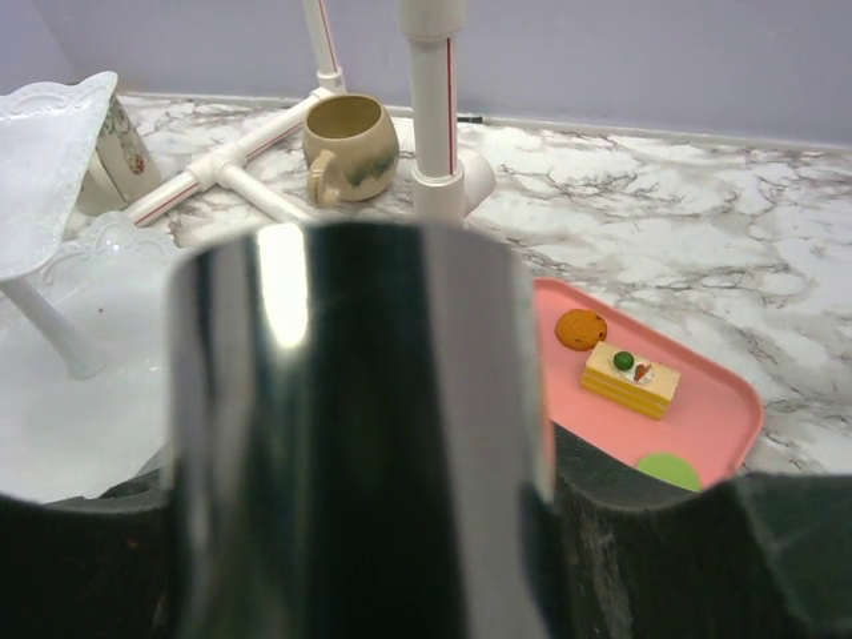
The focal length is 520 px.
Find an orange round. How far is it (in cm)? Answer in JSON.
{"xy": [581, 326], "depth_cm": 44.8}
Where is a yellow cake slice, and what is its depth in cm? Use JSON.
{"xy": [646, 393], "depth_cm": 37.9}
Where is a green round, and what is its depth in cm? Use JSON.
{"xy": [667, 466], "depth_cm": 37.0}
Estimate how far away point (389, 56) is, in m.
0.655
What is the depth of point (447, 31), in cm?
24.9
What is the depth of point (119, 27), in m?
0.728
